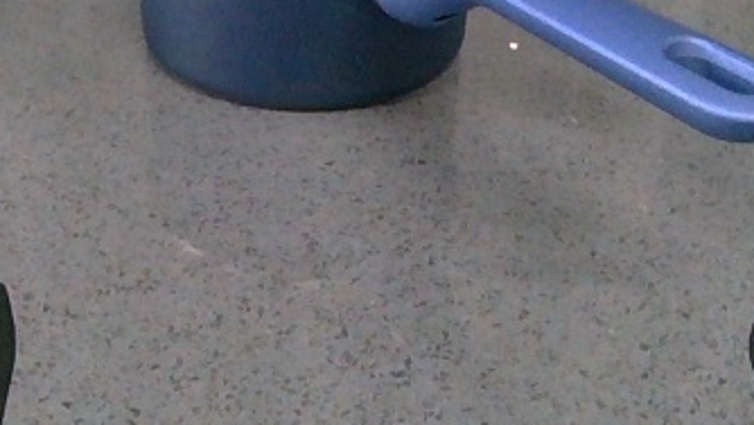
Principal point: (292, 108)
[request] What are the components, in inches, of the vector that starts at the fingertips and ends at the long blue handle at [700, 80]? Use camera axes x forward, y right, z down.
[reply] (4.9, 3.7, -1.2)
